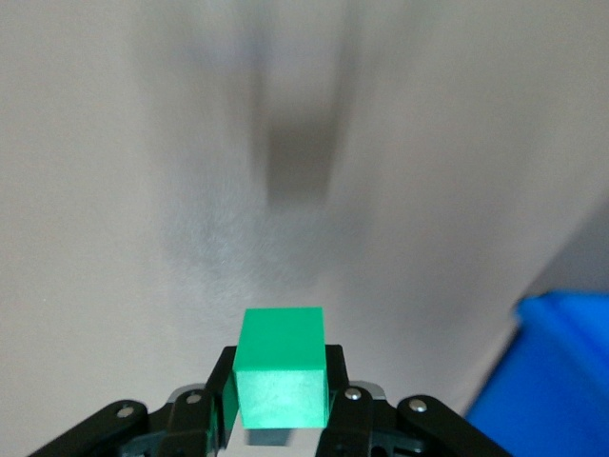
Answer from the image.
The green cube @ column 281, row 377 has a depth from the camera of 0.135 meters.
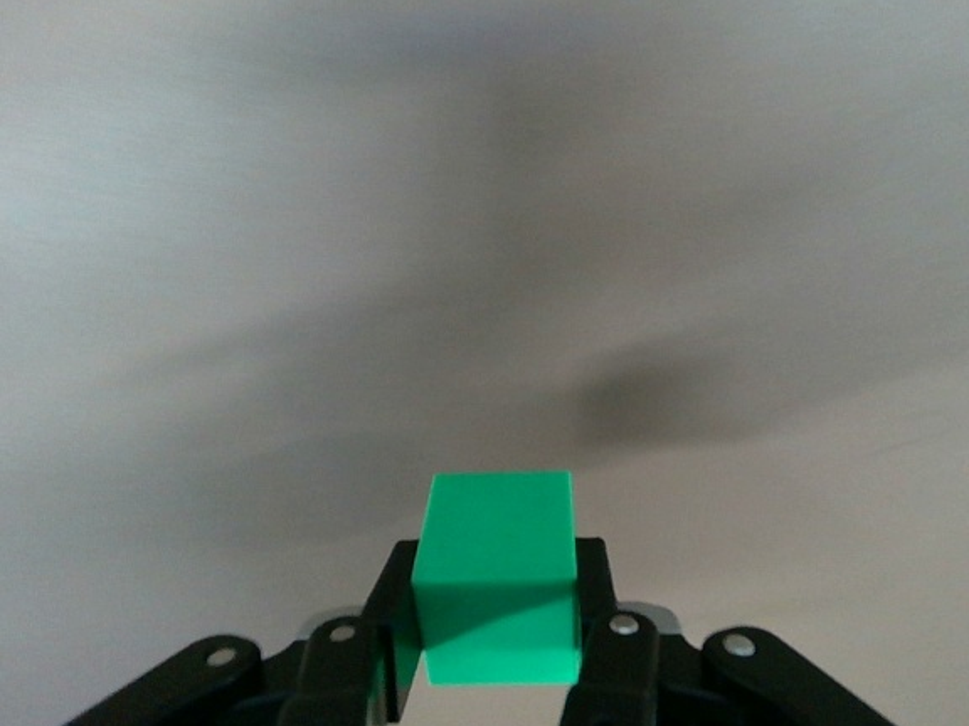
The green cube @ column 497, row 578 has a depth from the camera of 0.135 meters.
